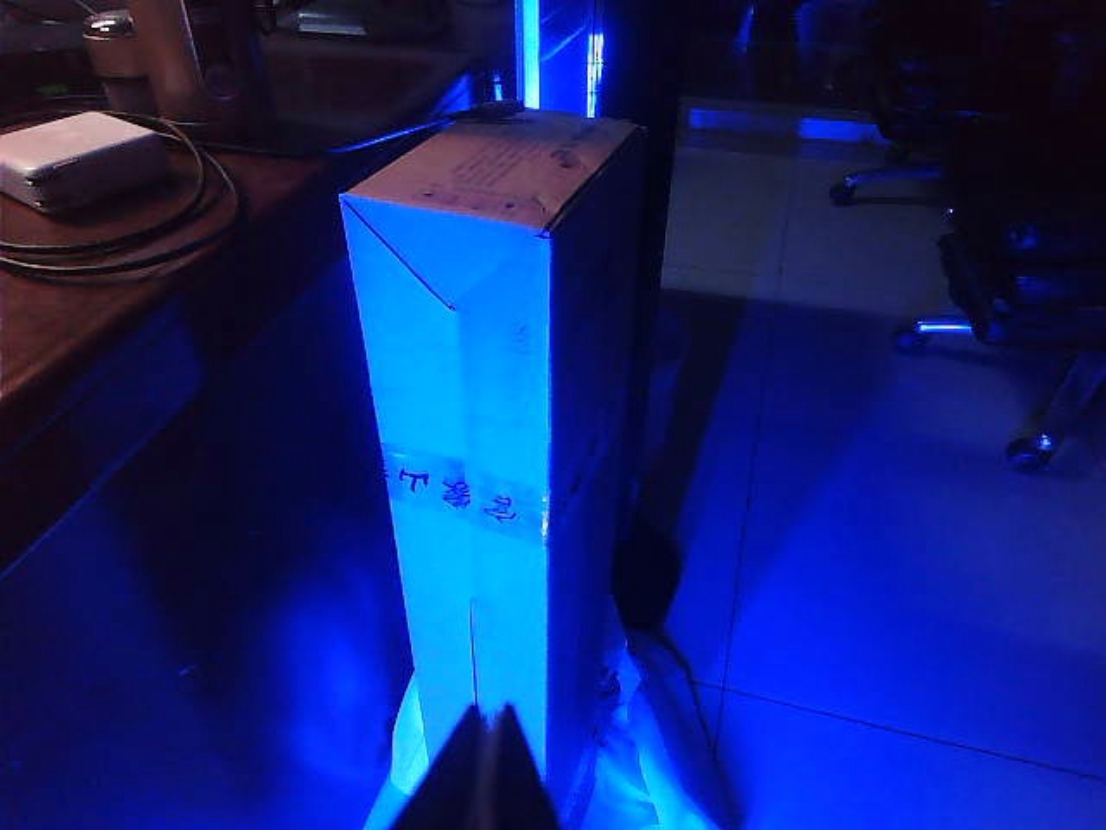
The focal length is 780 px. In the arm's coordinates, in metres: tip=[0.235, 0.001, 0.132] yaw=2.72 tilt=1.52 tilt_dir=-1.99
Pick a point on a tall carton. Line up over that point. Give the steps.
Tall carton: at (493, 398)
Spot straight below the gripper: below the image
Offset right in the image ≈ -0.039 m
Offset up in the image ≈ 0.306 m
Image right, in the arm's axes = (cos(yaw), sin(yaw)) = (cos(2.72), sin(2.72)) = (-0.912, 0.409)
Image up, in the arm's axes = (-sin(yaw), cos(yaw)) = (-0.409, -0.912)
Move = offset right × image right + offset up × image up = -0.039 × (-0.912, 0.409) + 0.306 × (-0.409, -0.912) = (-0.090, -0.295) m
Goal = tip + move = (0.235, 0.001) + (-0.090, -0.295) = (0.145, -0.294) m
Length of the move = √((-0.090)² + (-0.295)²) = 0.308 m
Lined up already (within 0.02 m)? 0.308 ≥ 0.02, so no
